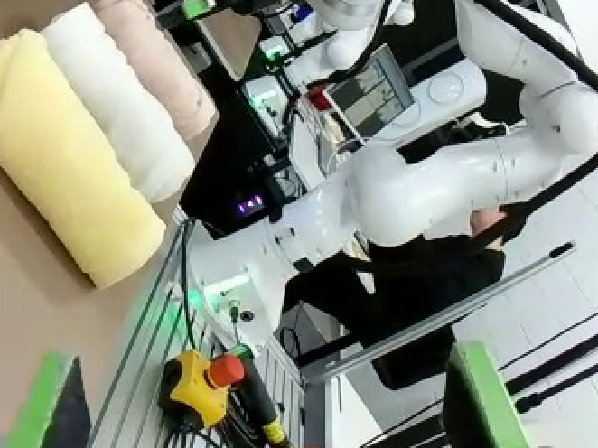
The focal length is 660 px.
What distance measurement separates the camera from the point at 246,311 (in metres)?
1.082

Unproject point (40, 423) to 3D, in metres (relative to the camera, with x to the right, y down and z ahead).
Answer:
(-0.047, 0.037, 0.110)

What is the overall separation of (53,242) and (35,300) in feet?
0.221

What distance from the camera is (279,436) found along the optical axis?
3.190 ft

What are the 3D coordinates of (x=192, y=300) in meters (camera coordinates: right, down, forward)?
(-0.167, 0.122, 1.020)

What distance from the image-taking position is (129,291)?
1.916 feet

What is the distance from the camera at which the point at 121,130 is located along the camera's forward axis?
0.613 metres

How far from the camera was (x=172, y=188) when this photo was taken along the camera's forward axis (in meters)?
0.653

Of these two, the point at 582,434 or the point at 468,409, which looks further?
the point at 582,434

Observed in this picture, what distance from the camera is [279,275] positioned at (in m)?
1.067

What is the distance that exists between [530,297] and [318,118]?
1.559 meters

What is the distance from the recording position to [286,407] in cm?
116.1

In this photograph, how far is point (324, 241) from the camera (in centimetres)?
103.6

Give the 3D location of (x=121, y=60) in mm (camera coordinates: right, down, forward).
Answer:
(-175, -162, 621)

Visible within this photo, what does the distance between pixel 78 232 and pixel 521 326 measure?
3.204 metres

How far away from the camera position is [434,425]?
0.740 m

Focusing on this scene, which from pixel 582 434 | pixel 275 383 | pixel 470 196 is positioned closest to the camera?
pixel 470 196

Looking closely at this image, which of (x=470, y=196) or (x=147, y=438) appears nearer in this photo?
(x=147, y=438)

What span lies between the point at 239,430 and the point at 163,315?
0.203m

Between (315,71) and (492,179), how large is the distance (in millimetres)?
1218

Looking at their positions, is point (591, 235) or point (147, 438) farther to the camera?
point (591, 235)

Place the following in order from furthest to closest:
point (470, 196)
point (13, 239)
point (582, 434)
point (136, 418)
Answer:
point (582, 434), point (470, 196), point (136, 418), point (13, 239)

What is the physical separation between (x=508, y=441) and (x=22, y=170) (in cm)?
44.9
